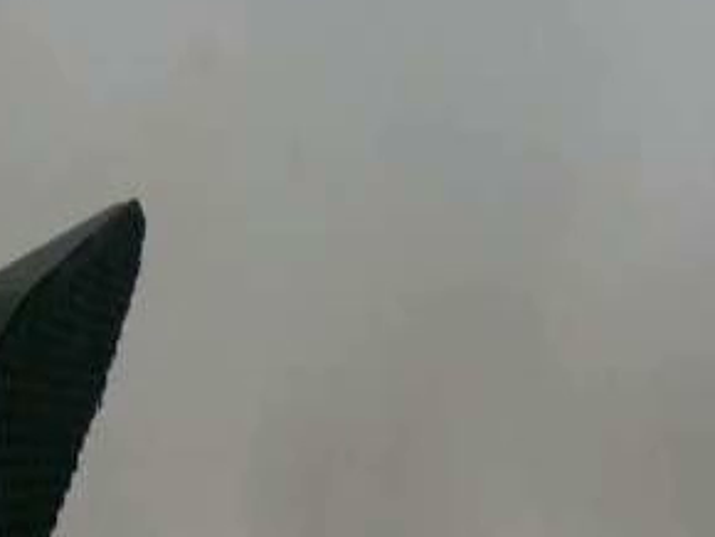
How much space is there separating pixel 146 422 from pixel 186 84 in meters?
0.16

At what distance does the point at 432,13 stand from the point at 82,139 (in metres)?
0.21

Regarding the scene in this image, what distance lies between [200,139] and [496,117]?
0.17 metres

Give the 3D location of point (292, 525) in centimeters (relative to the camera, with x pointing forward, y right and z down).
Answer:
(51.9, -4.1, 12.4)

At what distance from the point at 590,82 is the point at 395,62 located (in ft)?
0.35

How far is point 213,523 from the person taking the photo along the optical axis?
1.718ft

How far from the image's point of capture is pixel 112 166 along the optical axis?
467 millimetres

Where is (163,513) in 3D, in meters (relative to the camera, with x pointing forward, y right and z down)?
(0.525, -0.124, 0.118)

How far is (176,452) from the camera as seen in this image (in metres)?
0.51

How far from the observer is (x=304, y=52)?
439 mm

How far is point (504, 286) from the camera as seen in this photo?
1.522ft

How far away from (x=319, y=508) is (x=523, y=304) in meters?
0.16

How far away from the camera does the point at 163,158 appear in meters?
0.46

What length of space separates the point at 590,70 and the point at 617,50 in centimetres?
1.6

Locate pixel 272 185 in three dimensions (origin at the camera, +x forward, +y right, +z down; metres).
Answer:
(0.461, -0.048, -0.035)

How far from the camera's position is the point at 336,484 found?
50.8 cm

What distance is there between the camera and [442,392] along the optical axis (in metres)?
0.48

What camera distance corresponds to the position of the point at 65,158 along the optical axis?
0.47 metres
